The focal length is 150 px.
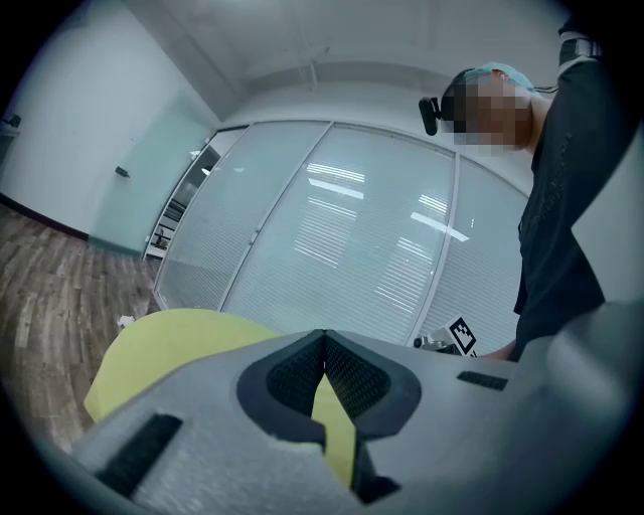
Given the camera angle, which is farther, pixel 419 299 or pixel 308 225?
pixel 308 225

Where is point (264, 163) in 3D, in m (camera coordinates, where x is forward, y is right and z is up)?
(1.163, -0.508, 0.813)

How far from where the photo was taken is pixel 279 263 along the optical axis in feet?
2.97

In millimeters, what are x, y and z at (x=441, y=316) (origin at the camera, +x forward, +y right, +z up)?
(653, 628, -319)

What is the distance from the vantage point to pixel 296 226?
0.94m

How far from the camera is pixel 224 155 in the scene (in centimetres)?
137.5

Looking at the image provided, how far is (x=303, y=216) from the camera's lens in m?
0.95

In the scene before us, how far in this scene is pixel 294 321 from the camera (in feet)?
2.63

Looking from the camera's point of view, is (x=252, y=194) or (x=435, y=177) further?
(x=252, y=194)

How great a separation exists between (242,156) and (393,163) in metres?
1.41

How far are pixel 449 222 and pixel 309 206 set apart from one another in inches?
34.76

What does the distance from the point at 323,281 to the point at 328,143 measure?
3.607 ft

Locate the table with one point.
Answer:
(171, 343)

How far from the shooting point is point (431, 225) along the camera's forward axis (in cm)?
77.7

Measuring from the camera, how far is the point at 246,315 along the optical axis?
2.833ft

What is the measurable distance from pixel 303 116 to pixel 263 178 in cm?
88.6

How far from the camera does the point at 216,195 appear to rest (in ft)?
3.92
